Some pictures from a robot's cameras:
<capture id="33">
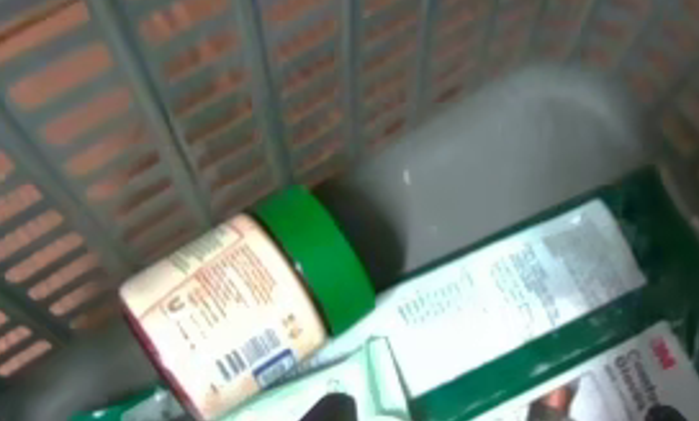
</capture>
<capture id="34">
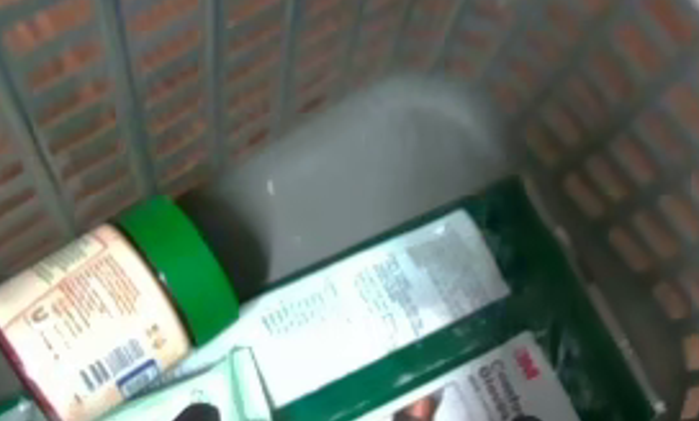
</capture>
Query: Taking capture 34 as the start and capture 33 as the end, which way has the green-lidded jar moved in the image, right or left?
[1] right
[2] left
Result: 1
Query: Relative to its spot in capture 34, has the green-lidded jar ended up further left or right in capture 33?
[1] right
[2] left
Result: 1
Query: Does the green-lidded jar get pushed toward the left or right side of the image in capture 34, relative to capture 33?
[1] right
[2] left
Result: 2
